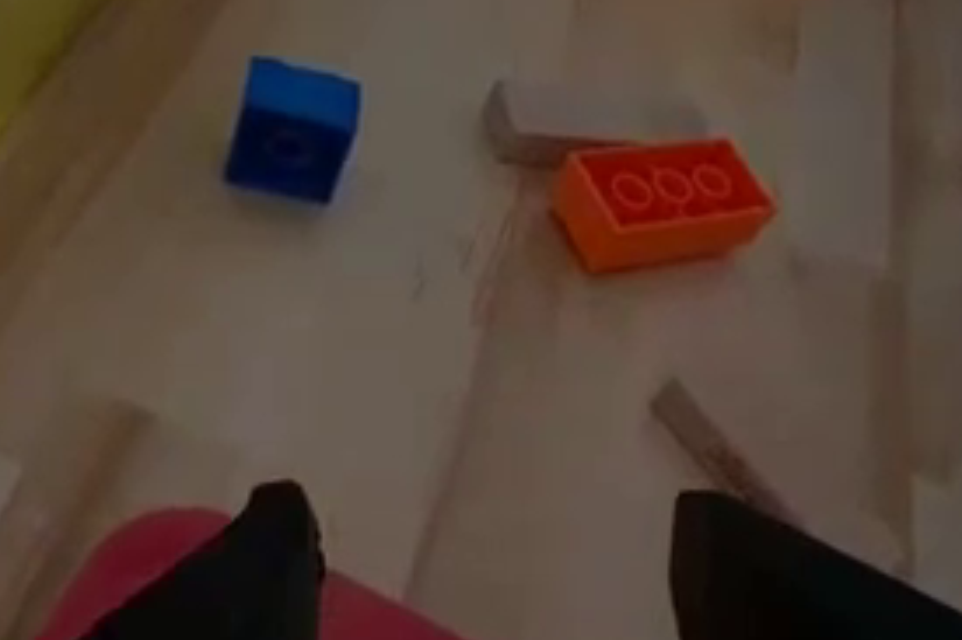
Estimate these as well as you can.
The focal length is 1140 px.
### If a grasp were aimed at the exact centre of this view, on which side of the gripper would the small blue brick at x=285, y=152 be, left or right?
left

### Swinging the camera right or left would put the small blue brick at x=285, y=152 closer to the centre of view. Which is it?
left

